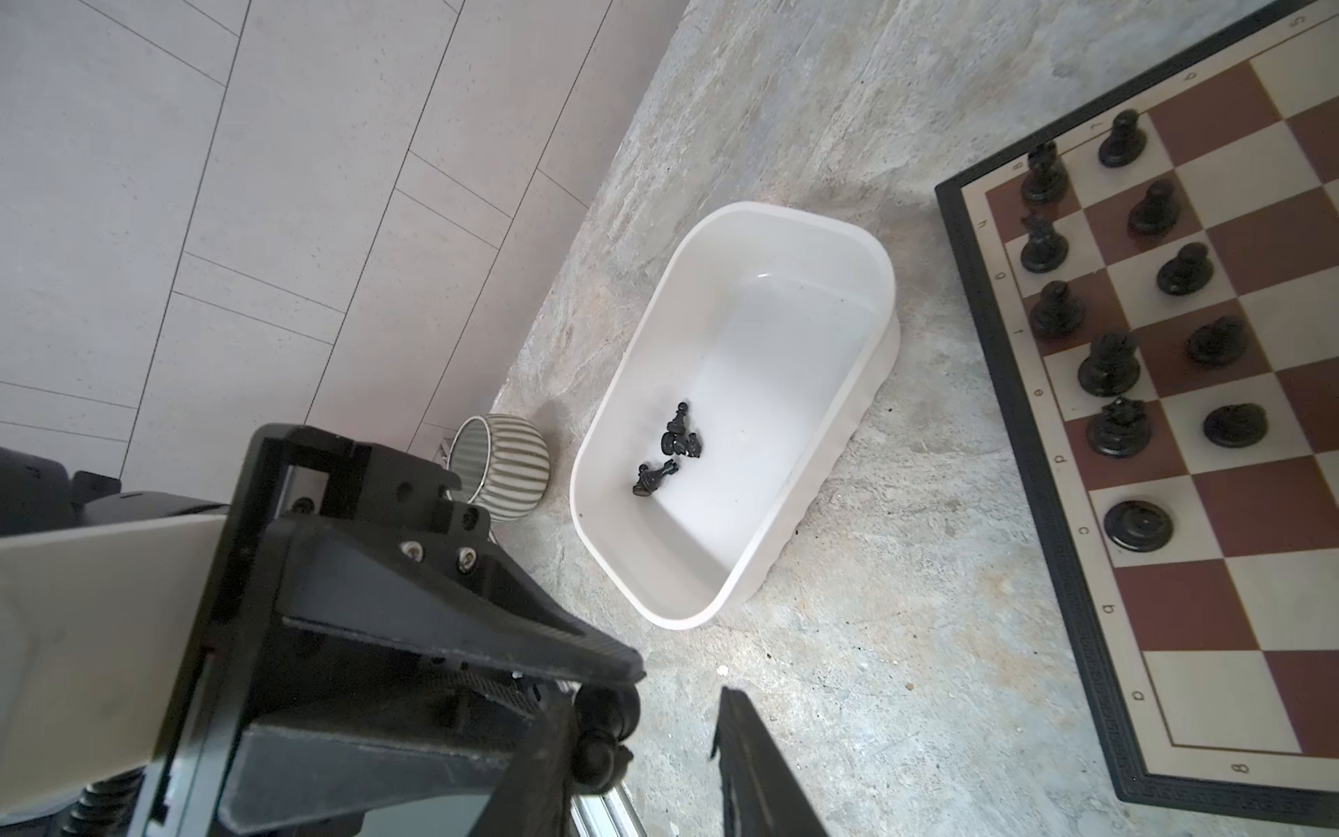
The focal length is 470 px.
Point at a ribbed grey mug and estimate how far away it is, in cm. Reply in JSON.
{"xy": [499, 451], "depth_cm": 43.8}
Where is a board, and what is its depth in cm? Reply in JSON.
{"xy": [1201, 626], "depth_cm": 18.2}
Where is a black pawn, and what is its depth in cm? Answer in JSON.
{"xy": [1123, 146], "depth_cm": 21.7}
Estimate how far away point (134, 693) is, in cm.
9.6
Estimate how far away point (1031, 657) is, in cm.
22.4
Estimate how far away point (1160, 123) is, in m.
0.22
